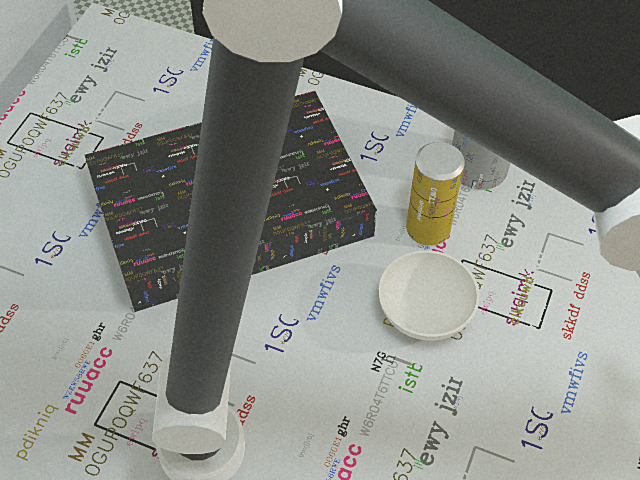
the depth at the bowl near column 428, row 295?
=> 112.6 cm.
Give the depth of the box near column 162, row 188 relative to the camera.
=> 114.4 cm.
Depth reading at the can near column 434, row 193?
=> 108.1 cm.
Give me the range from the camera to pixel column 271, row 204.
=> 113.2 cm.
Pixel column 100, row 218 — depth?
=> 118.7 cm.
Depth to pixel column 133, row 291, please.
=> 108.0 cm.
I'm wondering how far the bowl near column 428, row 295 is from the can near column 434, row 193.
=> 12.2 cm.
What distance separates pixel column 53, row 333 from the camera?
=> 109.8 cm.
